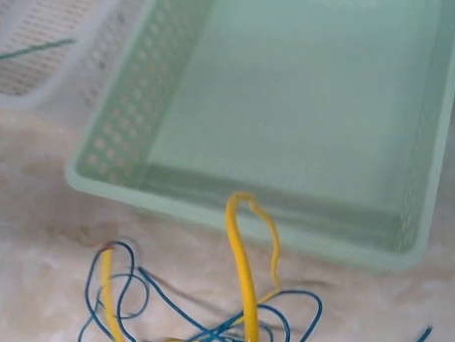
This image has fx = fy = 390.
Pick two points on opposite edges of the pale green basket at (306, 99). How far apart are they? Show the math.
True span ≈ 24.9 cm
Opposite edges: (120, 70), (446, 131)
Apparent span = sqrt((446 - 120)^2 + (131 - 70)^2) = 332 px
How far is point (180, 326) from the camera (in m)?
0.318
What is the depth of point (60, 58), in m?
0.434
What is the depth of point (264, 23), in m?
0.409
